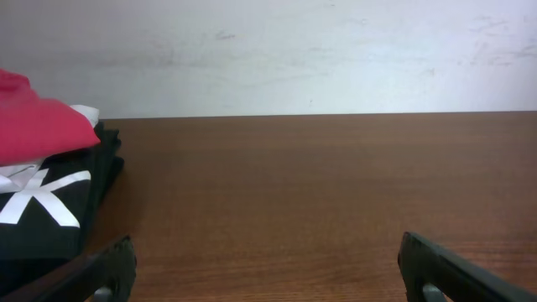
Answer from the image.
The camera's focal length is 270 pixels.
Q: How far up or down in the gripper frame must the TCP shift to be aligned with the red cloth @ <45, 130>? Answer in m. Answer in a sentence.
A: Shift 0.032 meters down.
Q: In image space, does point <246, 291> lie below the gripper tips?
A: Yes.
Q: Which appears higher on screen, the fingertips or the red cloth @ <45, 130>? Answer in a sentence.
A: The red cloth @ <45, 130> is higher in the photo.
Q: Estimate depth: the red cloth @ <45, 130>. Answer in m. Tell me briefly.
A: Approximately 0.283 meters.
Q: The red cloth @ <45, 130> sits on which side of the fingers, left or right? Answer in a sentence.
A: Pretty sure it's left.
